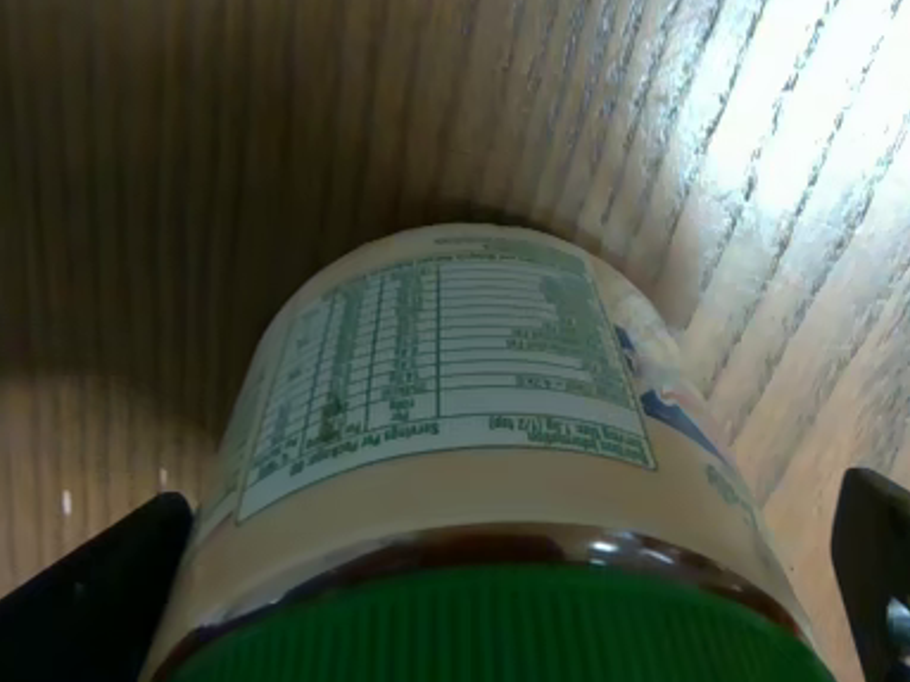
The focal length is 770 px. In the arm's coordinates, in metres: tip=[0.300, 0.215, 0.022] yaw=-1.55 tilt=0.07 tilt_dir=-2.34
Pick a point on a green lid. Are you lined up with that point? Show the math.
Green lid: at (512, 628)
Going straight down, the gripper lands at: (491, 378)
Offset right in the picture ≈ 0.000 m
Offset up in the picture ≈ 0.027 m (measured parallel to the ground, though from here the point appears below the landing spot)
Picture right, in the arm's axes = (cos(yaw), sin(yaw)) = (cos(-1.55), sin(-1.55)) = (0.021, -1.000)
Picture up, in the arm's axes = (-sin(yaw), cos(yaw)) = (1.000, 0.021)
Move = offset right × picture right + offset up × picture up = 0.000 × (0.021, -1.000) + 0.027 × (1.000, 0.021) = (0.027, 0.001) m
Target = tip + move = (0.300, 0.215) + (0.027, 0.001) = (0.327, 0.216) m
Distance to move = √(0.027² + 0.001²) = 0.027 m
Lined up (within 0.02 m)? 0.027 ≥ 0.02, so no
